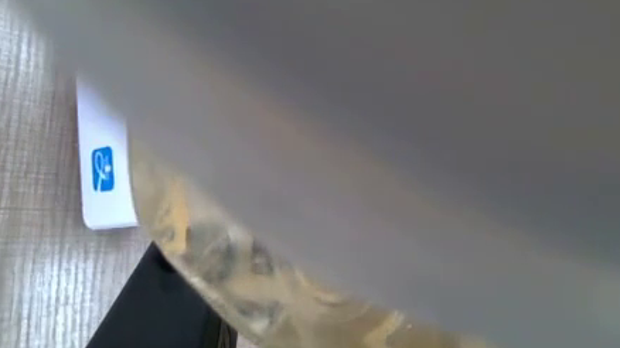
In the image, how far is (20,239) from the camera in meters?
0.17

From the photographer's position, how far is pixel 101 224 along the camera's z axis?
0.18m

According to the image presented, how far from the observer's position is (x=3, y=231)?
6.34 inches

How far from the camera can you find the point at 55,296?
0.566 ft

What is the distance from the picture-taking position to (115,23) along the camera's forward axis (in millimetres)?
121
